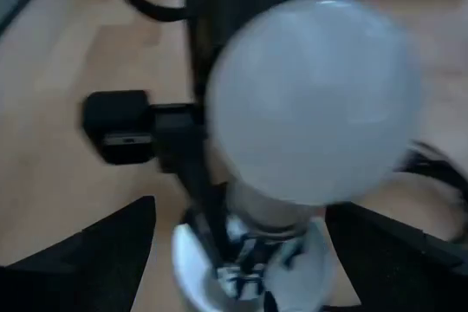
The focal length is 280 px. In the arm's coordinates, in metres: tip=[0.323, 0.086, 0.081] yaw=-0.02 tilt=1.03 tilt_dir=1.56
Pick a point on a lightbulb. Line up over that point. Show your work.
Lightbulb: at (313, 94)
Going straight down, the gripper lands at: (234, 246)
Offset right in the picture ≈ 0.017 m
Offset up in the picture ≈ 0.005 m
Picture right, in the arm's axes = (cos(yaw), sin(yaw)) = (cos(-0.02), sin(-0.02)) = (1.000, -0.020)
Picture up, in the arm's axes = (-sin(yaw), cos(yaw)) = (0.020, 1.000)
Move = offset right · picture right + offset up · picture up = 0.017 · (1.000, -0.020) + 0.005 · (0.020, 1.000) = (0.017, 0.005) m
Goal = tip + move = (0.323, 0.086) + (0.017, 0.005) = (0.340, 0.091) m
Distance to move = √(0.017² + 0.005²) = 0.018 m
Lined up already (within 0.02 m)? 0.018 < 0.02, so yes
